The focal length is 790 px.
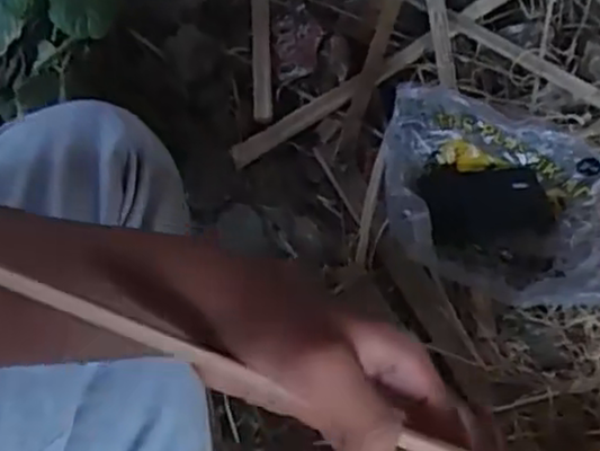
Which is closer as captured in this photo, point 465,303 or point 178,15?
point 465,303

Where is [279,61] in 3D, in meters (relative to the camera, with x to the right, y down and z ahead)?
(-0.026, -0.207, 0.996)

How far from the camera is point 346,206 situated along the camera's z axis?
904 millimetres

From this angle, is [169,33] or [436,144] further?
[169,33]

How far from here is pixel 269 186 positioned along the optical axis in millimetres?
919

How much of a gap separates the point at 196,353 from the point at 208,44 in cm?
73.9

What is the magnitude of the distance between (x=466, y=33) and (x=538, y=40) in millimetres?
93

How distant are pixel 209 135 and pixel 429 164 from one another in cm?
25.6

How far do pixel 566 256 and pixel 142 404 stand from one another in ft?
1.740

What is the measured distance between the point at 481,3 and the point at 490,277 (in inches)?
17.10

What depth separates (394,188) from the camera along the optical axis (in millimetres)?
824

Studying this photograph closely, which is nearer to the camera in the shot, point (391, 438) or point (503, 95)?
point (391, 438)

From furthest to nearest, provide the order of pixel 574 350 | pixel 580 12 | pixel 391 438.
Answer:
pixel 580 12
pixel 574 350
pixel 391 438

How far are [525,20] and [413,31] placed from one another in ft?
0.488

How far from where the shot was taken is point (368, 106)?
38.35 inches

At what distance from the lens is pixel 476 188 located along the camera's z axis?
90.7cm

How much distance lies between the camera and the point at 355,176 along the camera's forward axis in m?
0.965

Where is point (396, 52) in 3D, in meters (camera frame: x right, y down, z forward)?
(0.125, -0.223, 1.022)

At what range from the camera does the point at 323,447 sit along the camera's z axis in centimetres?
74.4

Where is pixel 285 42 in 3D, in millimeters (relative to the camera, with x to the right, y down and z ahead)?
(-19, -231, 997)

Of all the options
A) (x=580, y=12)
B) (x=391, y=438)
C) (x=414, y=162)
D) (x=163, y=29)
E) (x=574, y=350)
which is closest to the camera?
(x=391, y=438)

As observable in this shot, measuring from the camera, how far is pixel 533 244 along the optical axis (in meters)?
0.893

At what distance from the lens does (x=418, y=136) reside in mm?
894
